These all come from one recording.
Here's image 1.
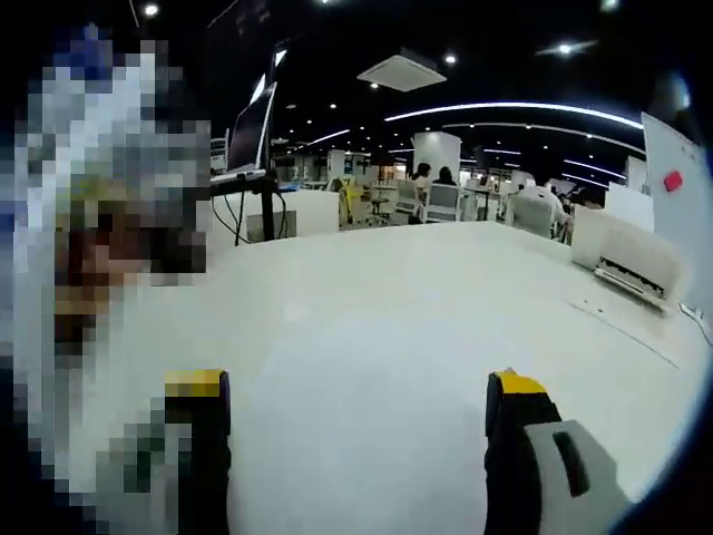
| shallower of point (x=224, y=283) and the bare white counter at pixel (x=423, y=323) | bare white counter at pixel (x=423, y=323) |
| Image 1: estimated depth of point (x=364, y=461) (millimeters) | 86 |
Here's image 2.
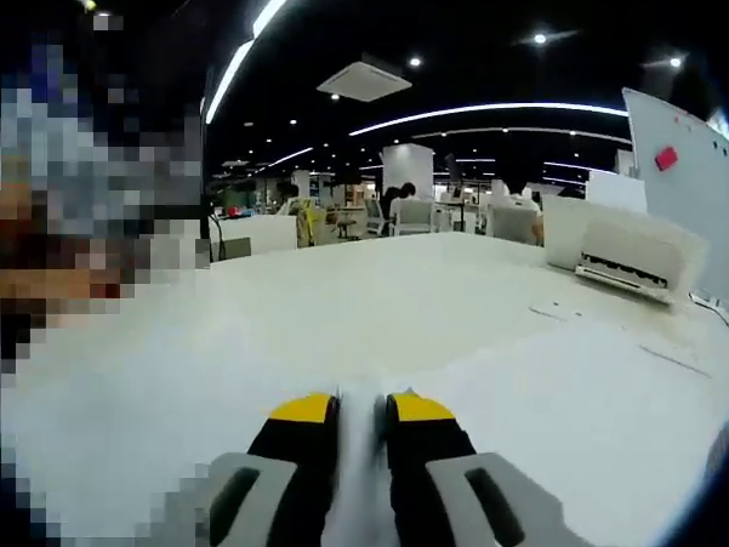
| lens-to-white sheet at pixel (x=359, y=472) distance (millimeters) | 79 |
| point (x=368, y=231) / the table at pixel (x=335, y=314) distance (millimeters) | 3816 |
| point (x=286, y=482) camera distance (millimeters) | 47 |
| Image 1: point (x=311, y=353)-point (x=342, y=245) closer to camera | point (x=311, y=353) |
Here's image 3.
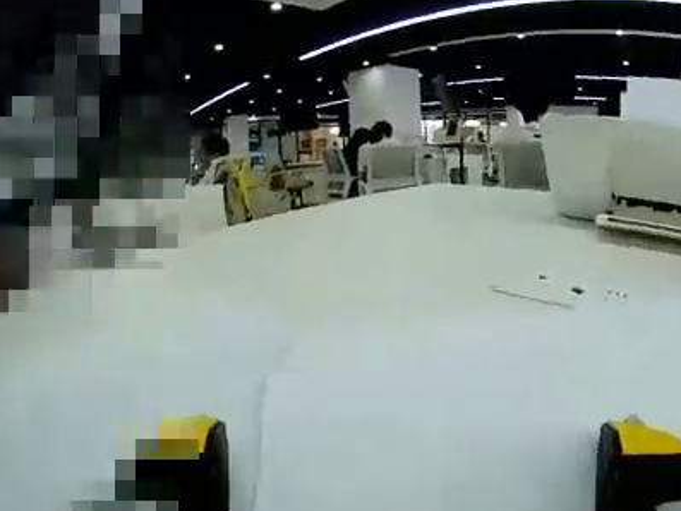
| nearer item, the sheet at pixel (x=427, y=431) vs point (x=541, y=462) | point (x=541, y=462) |
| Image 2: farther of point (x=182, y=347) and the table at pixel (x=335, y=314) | table at pixel (x=335, y=314) |
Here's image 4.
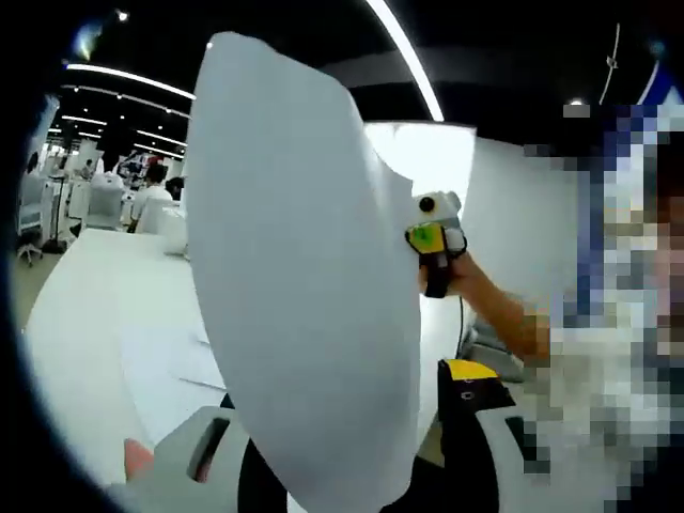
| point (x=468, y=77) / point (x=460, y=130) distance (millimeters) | 844 |
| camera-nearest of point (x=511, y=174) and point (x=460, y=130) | point (x=511, y=174) |
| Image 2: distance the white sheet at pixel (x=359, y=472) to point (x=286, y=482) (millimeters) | 45 |
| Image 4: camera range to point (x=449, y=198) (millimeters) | 299 |
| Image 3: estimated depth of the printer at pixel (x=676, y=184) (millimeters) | 316 |
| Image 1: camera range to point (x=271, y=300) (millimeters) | 232 |
